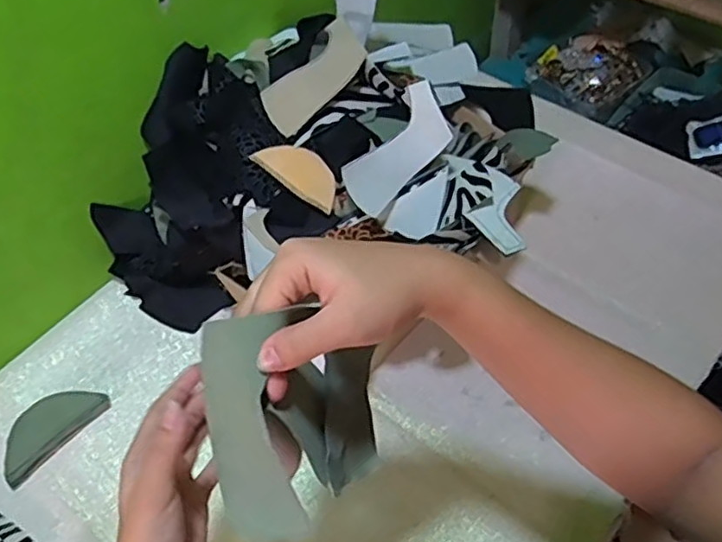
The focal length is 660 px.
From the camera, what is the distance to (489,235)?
0.598 meters

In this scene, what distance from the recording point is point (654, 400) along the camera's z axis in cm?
36.3

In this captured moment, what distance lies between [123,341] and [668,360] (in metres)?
0.612

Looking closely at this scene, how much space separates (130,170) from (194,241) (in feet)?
0.387

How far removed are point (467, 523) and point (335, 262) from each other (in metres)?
0.385

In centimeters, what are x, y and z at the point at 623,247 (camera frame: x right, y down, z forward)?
(31.1, -2.8, 78.1)

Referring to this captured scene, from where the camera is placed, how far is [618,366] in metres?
0.369

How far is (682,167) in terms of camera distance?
0.842 m

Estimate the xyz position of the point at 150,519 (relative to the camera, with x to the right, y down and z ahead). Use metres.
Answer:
(-0.113, 0.133, 0.351)

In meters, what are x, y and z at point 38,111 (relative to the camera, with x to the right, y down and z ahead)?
(-0.307, -0.152, 0.635)

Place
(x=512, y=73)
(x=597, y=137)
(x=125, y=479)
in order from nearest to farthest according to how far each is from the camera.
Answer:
(x=125, y=479)
(x=597, y=137)
(x=512, y=73)

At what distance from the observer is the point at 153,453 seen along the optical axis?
35.8 centimetres

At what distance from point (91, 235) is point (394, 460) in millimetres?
418

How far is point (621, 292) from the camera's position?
74.7 cm

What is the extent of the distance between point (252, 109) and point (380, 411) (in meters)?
0.340

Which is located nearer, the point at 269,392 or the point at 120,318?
the point at 269,392

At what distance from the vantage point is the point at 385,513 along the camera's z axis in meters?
0.626

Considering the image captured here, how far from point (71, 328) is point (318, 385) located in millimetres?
502

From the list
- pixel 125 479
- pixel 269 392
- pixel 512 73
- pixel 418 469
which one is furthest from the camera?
pixel 512 73

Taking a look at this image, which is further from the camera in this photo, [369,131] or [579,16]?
[579,16]

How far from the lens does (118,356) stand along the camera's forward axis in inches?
29.04

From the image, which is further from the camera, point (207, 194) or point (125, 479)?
point (207, 194)

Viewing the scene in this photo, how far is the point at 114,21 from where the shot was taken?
2.112 ft
